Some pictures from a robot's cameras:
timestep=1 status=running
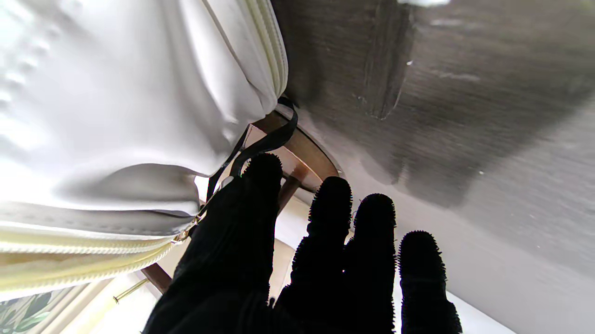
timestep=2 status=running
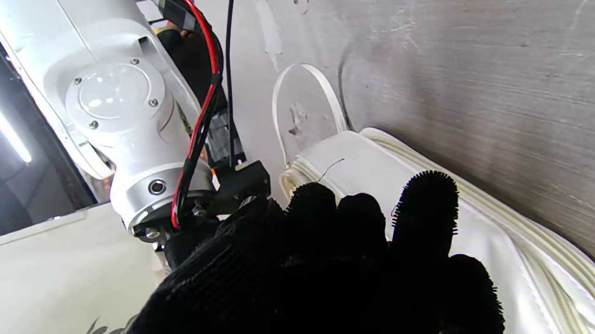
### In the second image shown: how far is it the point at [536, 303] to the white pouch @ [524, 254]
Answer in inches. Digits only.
1.0

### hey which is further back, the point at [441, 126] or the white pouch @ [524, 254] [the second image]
point at [441, 126]

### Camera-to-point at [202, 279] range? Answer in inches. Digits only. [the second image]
3.1

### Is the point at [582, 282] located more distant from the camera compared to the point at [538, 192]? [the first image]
yep

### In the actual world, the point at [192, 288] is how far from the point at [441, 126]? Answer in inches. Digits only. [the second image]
7.9

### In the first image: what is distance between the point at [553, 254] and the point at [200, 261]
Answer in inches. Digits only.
5.5

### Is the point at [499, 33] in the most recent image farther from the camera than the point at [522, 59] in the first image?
yep

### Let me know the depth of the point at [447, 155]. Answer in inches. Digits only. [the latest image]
9.1

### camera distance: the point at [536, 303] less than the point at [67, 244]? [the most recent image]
yep

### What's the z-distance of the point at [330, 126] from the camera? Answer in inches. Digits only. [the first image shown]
5.1

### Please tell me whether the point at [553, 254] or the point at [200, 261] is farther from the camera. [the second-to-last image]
point at [553, 254]

